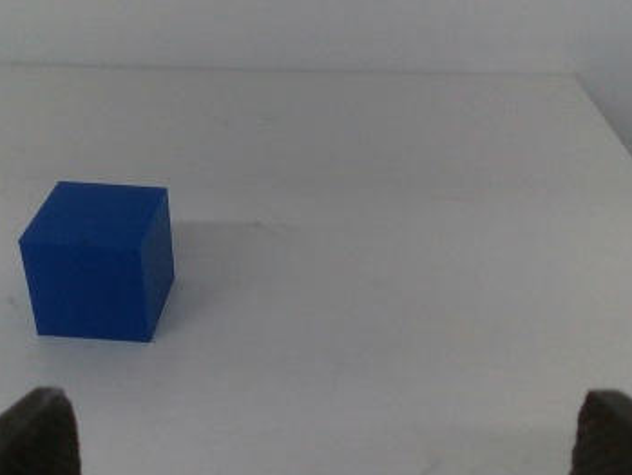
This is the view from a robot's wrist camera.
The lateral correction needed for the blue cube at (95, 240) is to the left.
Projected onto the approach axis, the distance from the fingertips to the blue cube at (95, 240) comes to 21.2 cm.
